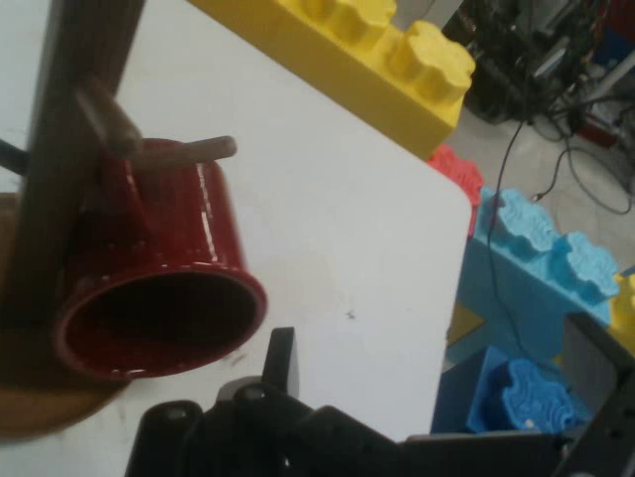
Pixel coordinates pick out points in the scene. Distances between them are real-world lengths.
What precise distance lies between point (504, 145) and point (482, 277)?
91.8 centimetres

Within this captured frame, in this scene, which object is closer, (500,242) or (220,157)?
(220,157)

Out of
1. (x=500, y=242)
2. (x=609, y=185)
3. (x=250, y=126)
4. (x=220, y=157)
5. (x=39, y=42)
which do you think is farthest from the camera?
(x=609, y=185)

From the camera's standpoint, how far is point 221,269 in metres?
0.27

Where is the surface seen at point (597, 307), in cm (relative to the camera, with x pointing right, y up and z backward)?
(49.1, -12.1, -106.4)

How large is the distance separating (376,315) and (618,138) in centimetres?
206.3

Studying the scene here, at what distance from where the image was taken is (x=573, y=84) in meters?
2.03

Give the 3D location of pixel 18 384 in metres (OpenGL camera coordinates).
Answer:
(-0.154, -0.075, -0.313)

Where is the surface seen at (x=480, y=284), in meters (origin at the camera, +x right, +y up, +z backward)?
(0.288, -0.082, -1.067)

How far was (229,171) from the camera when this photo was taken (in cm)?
48.7

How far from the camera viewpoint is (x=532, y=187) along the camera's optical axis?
1800 millimetres

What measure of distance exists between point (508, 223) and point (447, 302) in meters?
0.53

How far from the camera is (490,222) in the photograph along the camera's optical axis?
102.3 centimetres

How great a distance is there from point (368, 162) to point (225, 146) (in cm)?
33.8

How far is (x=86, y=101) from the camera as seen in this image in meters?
0.18

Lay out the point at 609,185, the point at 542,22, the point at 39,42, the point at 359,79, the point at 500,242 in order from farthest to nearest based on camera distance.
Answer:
the point at 609,185 > the point at 542,22 > the point at 500,242 > the point at 359,79 > the point at 39,42

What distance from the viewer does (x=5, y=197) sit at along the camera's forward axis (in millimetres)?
359

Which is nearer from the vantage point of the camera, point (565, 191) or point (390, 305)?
point (390, 305)

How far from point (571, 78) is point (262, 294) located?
192.7 cm

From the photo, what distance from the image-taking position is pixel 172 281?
362 millimetres

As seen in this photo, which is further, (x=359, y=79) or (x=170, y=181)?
(x=359, y=79)

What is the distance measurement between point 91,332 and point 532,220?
89.3cm

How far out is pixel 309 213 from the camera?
50.5cm
